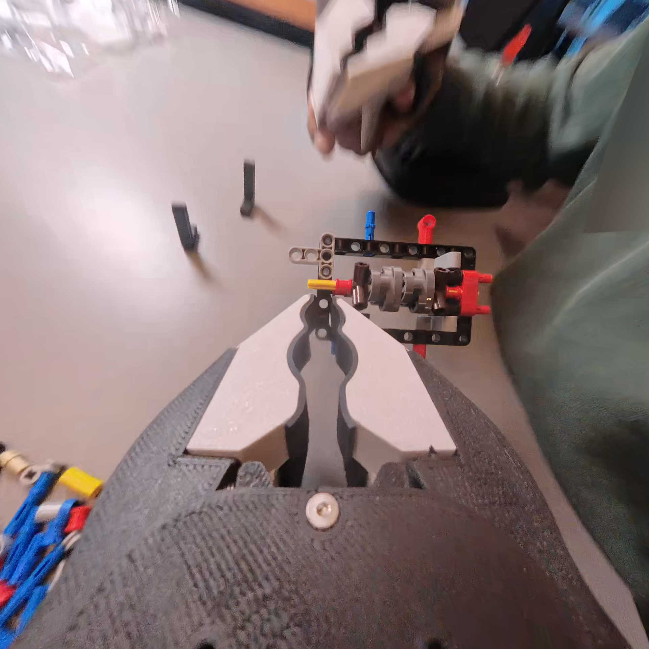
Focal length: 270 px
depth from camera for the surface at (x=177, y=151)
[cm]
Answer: 26.7 cm.
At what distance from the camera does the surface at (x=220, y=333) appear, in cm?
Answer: Somewhere near 18.4 cm.
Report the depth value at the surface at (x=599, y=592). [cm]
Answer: Depth: 15.8 cm.
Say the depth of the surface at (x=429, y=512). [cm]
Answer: About 5.0 cm from the camera.
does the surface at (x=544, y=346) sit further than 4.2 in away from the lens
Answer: Yes
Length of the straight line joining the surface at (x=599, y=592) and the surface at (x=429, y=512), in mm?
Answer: I get 214 mm.
